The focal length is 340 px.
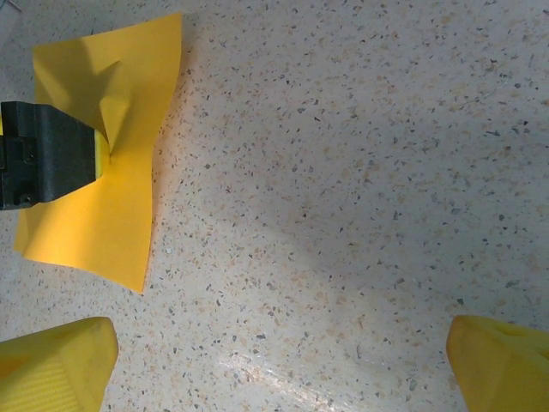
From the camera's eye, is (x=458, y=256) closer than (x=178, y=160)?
Yes

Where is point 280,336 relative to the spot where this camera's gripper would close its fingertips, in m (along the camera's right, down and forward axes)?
(0.001, 0.034, 0.089)

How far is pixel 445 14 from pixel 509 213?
102mm

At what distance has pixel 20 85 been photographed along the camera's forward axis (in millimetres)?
349

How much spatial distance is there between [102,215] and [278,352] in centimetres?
17.4

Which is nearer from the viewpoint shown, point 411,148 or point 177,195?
point 411,148

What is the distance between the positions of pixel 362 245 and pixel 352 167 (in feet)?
0.133

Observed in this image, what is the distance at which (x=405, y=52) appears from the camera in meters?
0.171

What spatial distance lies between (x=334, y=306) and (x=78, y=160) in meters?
0.185

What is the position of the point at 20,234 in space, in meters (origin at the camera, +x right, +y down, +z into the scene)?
(-0.241, 0.024, 0.313)

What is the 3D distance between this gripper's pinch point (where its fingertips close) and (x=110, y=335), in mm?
48

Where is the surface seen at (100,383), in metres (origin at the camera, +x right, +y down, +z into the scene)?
(-0.047, 0.046, 0.088)

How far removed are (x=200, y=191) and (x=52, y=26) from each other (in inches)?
10.66

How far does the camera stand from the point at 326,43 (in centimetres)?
19.2

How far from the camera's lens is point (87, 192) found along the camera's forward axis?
0.266 metres

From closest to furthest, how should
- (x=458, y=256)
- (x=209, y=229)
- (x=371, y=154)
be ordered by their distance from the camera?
1. (x=458, y=256)
2. (x=371, y=154)
3. (x=209, y=229)

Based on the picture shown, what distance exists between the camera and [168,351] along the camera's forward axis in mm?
216

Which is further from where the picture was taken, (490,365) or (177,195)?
(177,195)

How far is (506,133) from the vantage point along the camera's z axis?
0.146 meters

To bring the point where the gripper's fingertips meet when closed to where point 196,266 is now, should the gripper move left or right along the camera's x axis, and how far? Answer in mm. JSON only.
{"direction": "left", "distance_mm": 52}

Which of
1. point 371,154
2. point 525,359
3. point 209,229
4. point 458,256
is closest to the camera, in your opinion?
point 525,359

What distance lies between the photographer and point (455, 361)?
0.297 feet

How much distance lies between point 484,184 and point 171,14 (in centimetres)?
24.6

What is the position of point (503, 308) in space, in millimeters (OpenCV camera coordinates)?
(96, 41, 139)

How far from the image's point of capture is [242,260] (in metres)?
0.199

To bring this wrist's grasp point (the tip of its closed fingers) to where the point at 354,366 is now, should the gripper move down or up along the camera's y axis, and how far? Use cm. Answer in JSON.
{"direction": "down", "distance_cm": 4.2}

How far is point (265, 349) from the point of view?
186 millimetres
